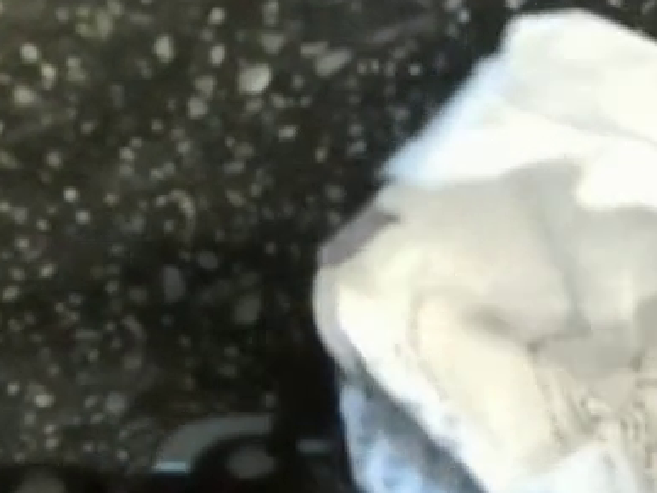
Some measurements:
**Question:** Checking: how far is the white crumpled paper wad at (654, 302) from my camera right now?
[A] 9 cm [B] 21 cm [C] 14 cm [D] 33 cm
**Answer:** C

**Question:** Camera distance of point (491, 11)?
[A] 14 cm [B] 8 cm
**Answer:** A

**Question:** Need depth of point (131, 175) from the camera.
[A] 15 cm [B] 22 cm
**Answer:** A

**Question:** Camera distance of point (542, 363)?
[A] 2 cm [B] 4 cm [C] 8 cm [D] 14 cm
**Answer:** D

